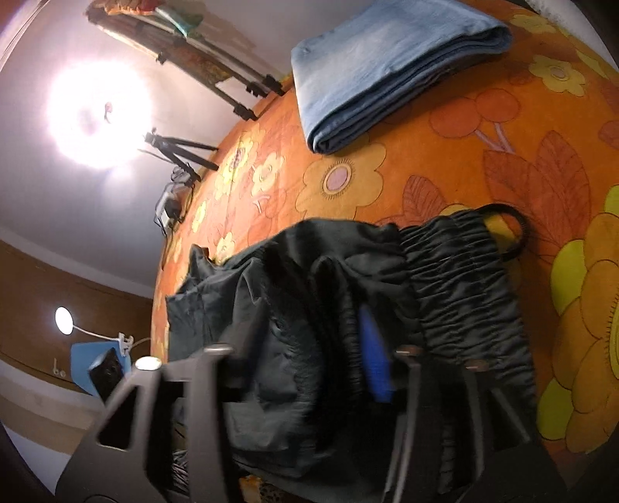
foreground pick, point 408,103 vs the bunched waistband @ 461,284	bunched waistband @ 461,284
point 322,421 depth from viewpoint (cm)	10.4
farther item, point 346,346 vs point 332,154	point 332,154
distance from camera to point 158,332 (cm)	55.1
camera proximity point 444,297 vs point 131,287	point 444,297
